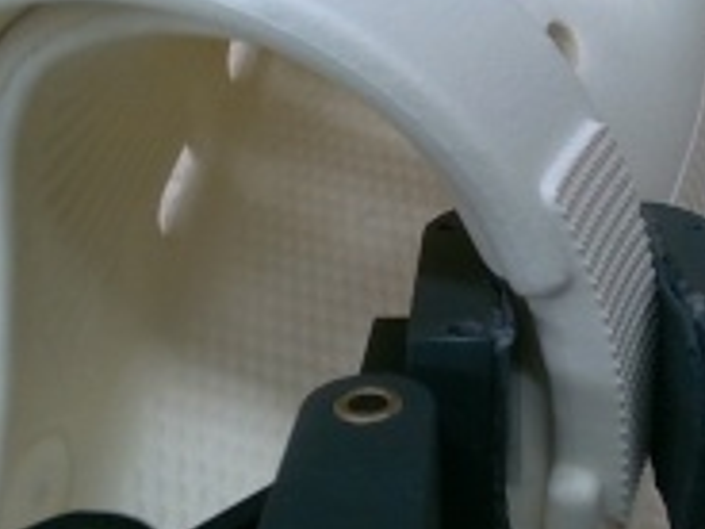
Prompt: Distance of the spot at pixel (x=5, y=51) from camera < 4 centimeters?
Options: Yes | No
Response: No

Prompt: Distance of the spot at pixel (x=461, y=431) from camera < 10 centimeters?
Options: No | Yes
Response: Yes

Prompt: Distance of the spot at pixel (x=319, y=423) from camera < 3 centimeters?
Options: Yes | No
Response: No

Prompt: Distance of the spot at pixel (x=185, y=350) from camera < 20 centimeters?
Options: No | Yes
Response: Yes

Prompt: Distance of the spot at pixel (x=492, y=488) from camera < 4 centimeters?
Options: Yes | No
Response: No

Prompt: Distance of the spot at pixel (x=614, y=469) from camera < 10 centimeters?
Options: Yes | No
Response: Yes

